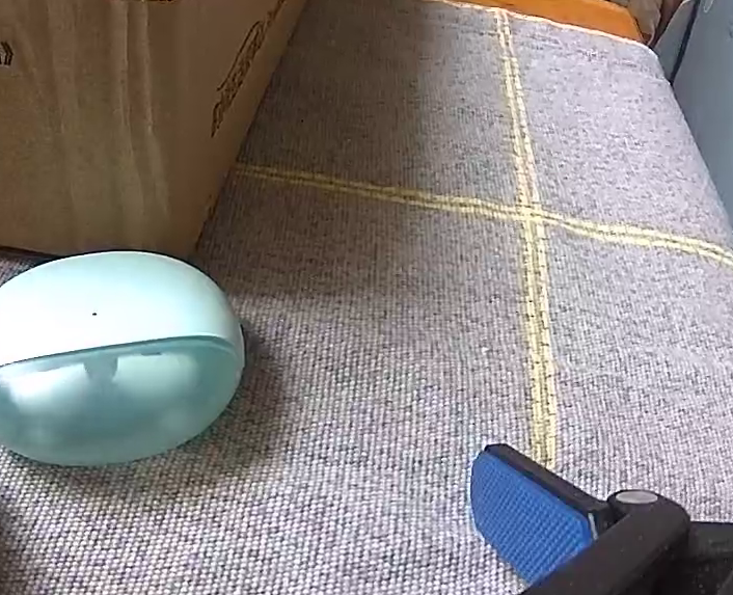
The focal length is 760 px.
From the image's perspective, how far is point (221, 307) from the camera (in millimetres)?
159

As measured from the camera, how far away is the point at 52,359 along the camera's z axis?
0.141 meters

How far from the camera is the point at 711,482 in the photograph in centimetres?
16.9

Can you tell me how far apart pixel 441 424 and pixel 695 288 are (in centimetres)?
10.1

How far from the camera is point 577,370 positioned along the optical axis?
189mm

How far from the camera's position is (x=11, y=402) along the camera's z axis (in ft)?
0.456

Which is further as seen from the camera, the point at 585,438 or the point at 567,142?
the point at 567,142

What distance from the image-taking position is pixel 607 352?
0.195 m

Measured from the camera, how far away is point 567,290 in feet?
0.691

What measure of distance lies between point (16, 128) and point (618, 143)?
21.1 cm

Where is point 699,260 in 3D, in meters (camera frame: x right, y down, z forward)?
(0.107, -0.011, 0.230)

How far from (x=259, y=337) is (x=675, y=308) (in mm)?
119

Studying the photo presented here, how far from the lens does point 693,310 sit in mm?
213

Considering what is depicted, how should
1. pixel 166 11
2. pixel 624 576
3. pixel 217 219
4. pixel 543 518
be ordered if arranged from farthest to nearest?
pixel 217 219
pixel 166 11
pixel 543 518
pixel 624 576

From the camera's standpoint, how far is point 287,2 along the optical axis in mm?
262

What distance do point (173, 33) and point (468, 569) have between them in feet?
0.393

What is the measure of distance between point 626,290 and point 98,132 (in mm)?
149

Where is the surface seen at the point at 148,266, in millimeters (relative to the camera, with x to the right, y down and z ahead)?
(-46, -7, 161)

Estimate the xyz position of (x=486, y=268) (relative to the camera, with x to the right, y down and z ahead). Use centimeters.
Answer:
(3.3, -0.8, 21.2)

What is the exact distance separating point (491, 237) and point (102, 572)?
0.142 m

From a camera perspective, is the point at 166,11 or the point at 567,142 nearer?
the point at 166,11

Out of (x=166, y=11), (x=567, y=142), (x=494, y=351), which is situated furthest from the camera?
(x=567, y=142)

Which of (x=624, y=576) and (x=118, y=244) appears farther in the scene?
(x=118, y=244)
